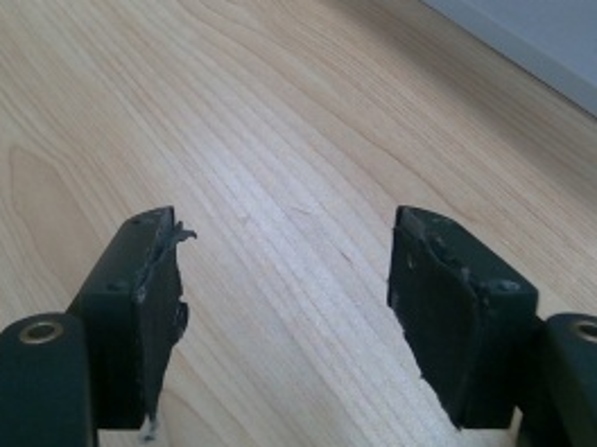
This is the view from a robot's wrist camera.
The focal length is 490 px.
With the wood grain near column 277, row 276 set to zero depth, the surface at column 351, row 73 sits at 1.8 inches.
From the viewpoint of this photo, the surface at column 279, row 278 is 7.1 inches away.
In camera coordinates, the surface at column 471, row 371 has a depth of 3.0 inches.
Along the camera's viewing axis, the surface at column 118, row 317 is 2.7 inches out.
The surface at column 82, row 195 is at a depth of 7.7 inches.
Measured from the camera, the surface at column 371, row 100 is 8.7 inches away.
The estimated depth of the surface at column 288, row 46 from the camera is 9.2 inches.
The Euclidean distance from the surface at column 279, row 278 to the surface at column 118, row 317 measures 4.5 inches.
